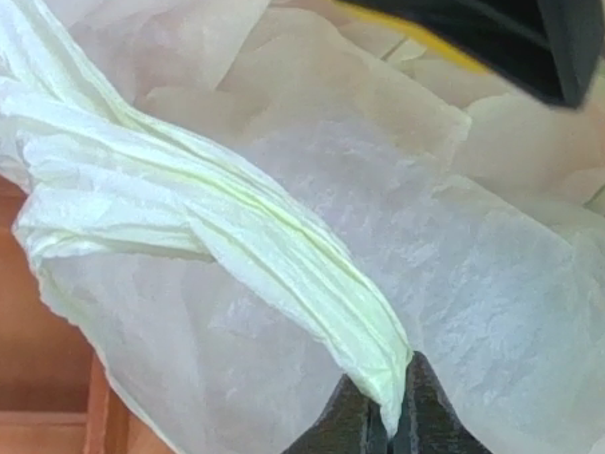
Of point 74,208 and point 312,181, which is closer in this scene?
point 74,208

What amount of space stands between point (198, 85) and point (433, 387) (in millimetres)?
160

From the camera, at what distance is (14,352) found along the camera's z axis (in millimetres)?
368

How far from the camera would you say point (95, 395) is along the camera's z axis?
0.321 metres

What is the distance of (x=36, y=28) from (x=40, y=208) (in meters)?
0.031

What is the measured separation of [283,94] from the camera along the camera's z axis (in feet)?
0.892

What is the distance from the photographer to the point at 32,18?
0.157 m

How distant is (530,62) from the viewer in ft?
0.655

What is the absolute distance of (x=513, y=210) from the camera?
24.1 centimetres

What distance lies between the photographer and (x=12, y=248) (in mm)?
379

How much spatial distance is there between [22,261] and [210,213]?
0.855 feet

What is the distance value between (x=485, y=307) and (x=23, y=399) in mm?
216

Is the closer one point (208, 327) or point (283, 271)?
point (283, 271)

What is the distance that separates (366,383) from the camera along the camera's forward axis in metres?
0.122

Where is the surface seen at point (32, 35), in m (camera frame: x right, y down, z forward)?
(-0.046, -0.033, 0.156)

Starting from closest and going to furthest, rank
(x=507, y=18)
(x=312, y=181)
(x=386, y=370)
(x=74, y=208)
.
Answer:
(x=386, y=370) < (x=74, y=208) < (x=507, y=18) < (x=312, y=181)

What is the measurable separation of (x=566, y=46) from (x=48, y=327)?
267 mm

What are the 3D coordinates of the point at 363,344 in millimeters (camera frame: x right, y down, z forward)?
(9, 17, 125)

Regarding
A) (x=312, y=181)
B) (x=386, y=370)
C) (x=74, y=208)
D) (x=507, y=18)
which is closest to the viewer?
(x=386, y=370)

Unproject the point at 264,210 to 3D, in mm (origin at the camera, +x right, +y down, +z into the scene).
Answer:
(-5, -2, 135)

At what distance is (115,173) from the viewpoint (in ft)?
0.475

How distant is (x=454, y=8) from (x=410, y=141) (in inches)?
2.79
